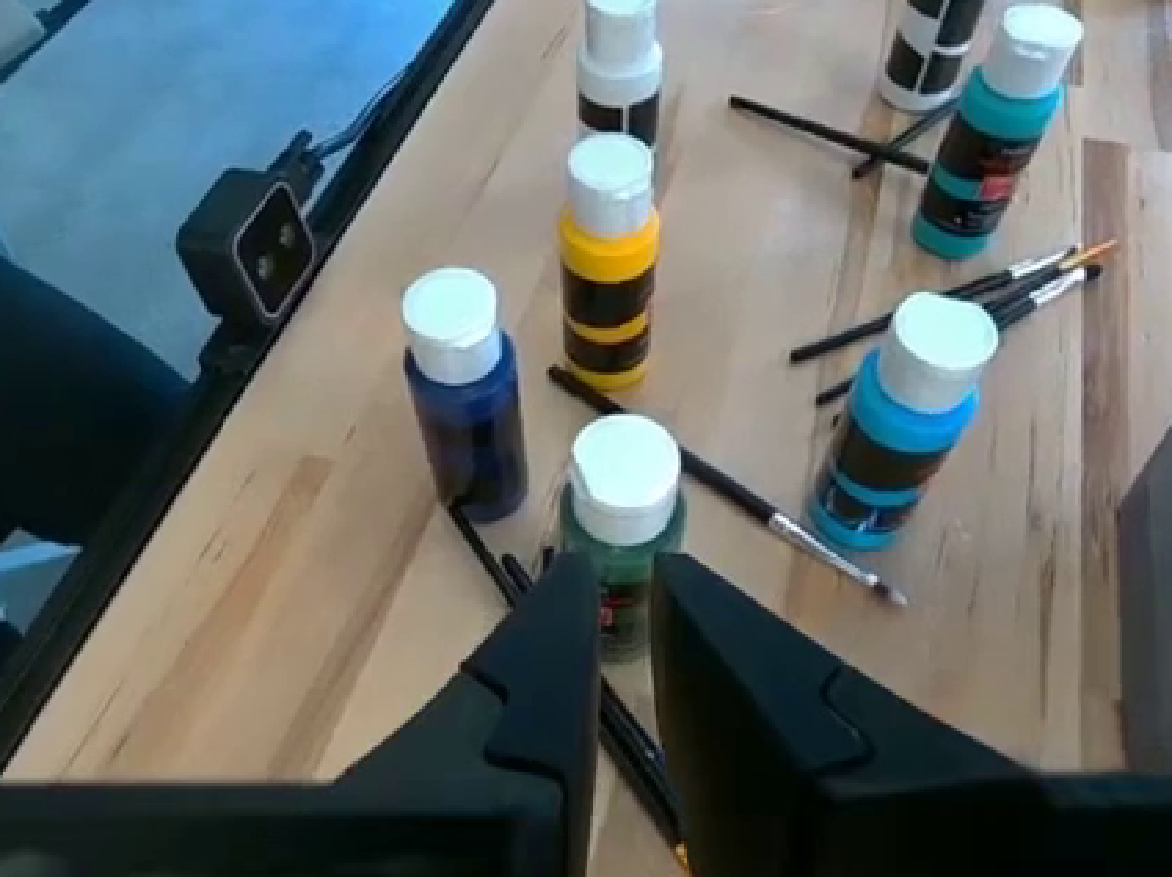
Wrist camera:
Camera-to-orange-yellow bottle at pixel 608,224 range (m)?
0.29
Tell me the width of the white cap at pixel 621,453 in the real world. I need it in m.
0.03
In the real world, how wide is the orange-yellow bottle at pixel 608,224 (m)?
0.03
